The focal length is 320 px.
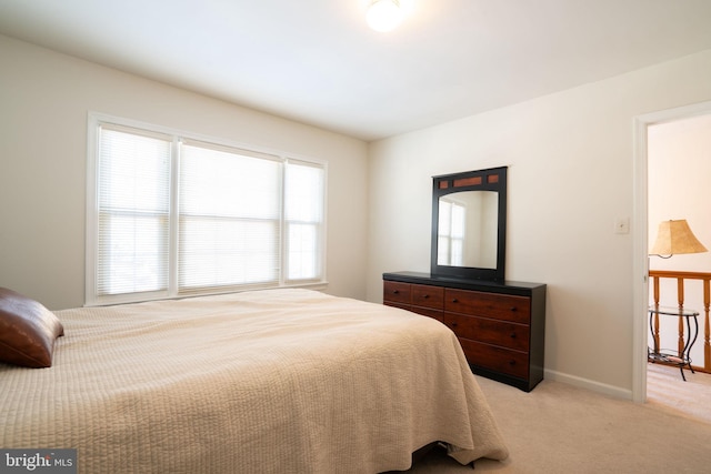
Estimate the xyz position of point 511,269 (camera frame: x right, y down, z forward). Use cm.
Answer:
(157, 32, 325)

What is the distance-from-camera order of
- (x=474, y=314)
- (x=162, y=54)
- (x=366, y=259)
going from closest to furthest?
(x=162, y=54) → (x=474, y=314) → (x=366, y=259)

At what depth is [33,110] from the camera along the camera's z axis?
237 centimetres

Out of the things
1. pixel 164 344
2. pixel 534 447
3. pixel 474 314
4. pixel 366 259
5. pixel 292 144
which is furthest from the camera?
pixel 366 259

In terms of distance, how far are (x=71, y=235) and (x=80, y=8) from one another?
1.57 m

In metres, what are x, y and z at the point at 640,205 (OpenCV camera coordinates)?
(2.22, -0.24, 2.52)

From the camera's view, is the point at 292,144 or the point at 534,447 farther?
the point at 292,144

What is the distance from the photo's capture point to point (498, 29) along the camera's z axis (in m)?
2.10

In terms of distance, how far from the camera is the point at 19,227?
7.60 ft

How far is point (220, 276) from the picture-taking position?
10.9ft

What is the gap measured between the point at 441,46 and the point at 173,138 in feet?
8.01

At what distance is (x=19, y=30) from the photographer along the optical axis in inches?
86.7

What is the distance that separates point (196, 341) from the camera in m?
1.48

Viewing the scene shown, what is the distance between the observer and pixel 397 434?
142cm

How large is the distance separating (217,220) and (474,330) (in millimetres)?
2723

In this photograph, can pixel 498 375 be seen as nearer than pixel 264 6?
No

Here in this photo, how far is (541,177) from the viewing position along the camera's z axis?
10.1ft

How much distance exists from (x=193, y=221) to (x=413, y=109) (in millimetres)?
2510

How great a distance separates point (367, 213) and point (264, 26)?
285 centimetres

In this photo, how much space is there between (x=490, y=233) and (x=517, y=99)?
1326 millimetres

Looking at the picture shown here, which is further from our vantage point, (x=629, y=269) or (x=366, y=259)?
(x=366, y=259)

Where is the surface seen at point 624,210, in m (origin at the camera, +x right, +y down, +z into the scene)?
(2.17, -0.21, 2.61)

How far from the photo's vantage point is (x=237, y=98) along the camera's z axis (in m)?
3.22
